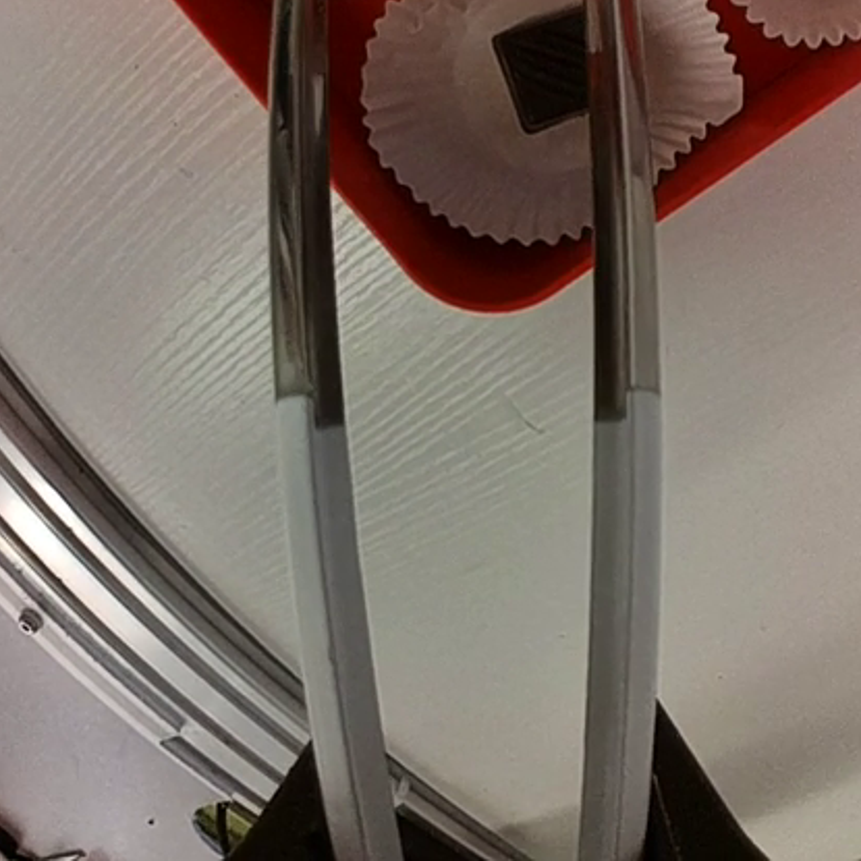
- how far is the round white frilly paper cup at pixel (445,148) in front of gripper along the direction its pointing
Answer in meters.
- Close to 0.111 m.
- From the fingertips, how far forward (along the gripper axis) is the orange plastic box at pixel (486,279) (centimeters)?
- Roughly 8.0 cm ahead of the tips.
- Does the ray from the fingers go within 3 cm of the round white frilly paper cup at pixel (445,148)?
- No
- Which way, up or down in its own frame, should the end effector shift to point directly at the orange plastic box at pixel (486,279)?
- In the tool frame, the vertical direction toward the orange plastic box at pixel (486,279) is up.
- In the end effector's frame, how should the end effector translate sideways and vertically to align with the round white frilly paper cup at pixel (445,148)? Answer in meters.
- It's 0.010 m left and 0.061 m up in the gripper's frame.
